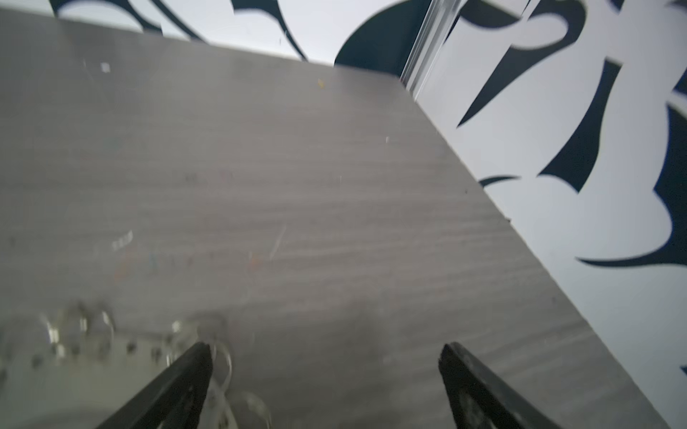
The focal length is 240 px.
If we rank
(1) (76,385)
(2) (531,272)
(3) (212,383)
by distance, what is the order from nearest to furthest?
(3) (212,383)
(1) (76,385)
(2) (531,272)

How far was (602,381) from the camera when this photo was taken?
0.545 ft

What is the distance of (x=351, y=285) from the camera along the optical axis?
164 mm

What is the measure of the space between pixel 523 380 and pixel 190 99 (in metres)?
0.354

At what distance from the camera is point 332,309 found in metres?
0.151

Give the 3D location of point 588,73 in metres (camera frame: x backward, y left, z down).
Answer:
(-0.242, -0.261, -0.136)

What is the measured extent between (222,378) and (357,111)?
11.96 inches

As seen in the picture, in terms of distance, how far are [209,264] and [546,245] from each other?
0.353 metres

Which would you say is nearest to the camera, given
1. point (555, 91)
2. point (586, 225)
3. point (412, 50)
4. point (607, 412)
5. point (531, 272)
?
point (607, 412)

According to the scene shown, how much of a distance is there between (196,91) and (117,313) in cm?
22.5

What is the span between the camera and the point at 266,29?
373 mm

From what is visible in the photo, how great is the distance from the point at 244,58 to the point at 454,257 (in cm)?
35.7

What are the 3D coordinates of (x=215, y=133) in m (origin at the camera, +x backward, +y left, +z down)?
(-0.226, 0.106, -0.073)

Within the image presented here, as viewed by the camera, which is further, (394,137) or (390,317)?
(394,137)

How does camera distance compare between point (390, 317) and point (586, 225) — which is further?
point (586, 225)

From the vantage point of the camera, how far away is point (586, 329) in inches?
7.47

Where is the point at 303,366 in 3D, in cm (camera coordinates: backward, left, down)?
(-12.8, 1.3, 7.5)

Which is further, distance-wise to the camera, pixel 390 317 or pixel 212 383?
pixel 390 317

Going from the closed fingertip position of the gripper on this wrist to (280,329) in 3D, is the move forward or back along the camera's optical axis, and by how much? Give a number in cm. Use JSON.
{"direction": "forward", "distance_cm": 4.2}

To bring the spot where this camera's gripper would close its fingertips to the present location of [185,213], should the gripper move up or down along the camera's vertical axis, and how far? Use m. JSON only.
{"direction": "up", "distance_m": 0.053}

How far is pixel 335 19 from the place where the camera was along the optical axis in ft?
1.261

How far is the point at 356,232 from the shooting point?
19.3 cm

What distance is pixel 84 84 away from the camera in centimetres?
22.5

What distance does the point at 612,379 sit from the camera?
6.63 inches

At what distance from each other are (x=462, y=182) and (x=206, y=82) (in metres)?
0.312

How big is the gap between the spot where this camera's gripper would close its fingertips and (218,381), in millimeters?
39

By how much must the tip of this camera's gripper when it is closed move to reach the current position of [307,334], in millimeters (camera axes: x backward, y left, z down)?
(-44, 11, 13)
